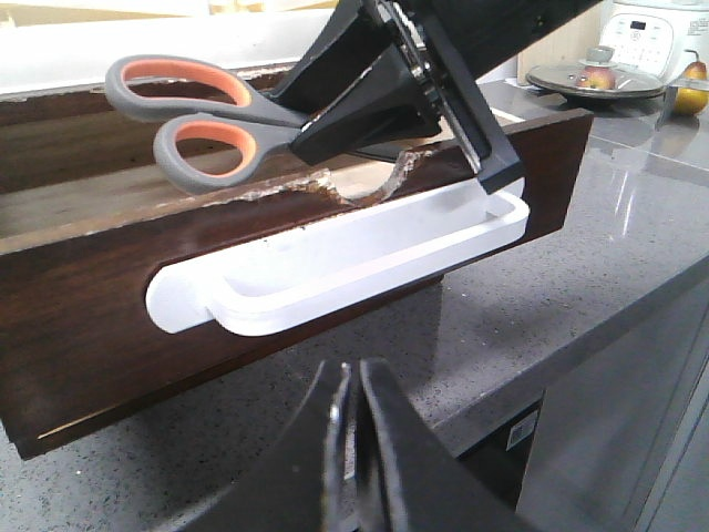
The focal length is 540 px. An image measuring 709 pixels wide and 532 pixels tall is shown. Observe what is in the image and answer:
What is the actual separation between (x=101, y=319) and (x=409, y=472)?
0.527ft

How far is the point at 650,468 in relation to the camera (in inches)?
32.78

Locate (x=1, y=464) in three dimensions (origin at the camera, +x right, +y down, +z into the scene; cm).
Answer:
(-21.0, 13.1, 32.7)

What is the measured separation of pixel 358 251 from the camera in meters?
0.249

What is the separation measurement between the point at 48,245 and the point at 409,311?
1.077 ft

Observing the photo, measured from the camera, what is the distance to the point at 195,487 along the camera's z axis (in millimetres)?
316

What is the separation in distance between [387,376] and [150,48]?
9.74 inches

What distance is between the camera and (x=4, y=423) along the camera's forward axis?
19.8 cm

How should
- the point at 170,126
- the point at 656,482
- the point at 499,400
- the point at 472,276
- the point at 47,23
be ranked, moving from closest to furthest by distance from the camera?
the point at 170,126 < the point at 47,23 < the point at 499,400 < the point at 472,276 < the point at 656,482

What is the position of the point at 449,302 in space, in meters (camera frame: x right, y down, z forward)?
(0.083, 0.051, 0.480)

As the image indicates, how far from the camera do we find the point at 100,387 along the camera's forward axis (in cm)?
21.1

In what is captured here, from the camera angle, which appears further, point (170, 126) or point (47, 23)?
point (47, 23)

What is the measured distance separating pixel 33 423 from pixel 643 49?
137.3cm

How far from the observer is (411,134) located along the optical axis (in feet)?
0.890

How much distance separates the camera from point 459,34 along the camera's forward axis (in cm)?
24.1

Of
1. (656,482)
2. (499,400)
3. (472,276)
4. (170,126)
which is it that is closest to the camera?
(170,126)

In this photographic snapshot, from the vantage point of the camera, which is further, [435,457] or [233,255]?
[233,255]

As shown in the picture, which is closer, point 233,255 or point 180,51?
point 233,255

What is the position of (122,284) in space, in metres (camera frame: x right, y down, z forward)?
(-0.084, 0.014, 0.198)

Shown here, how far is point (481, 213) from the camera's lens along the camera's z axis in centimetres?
28.7

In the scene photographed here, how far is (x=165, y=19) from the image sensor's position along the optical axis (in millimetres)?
281

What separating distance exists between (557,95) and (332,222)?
1.040m

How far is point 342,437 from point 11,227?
1.011 ft
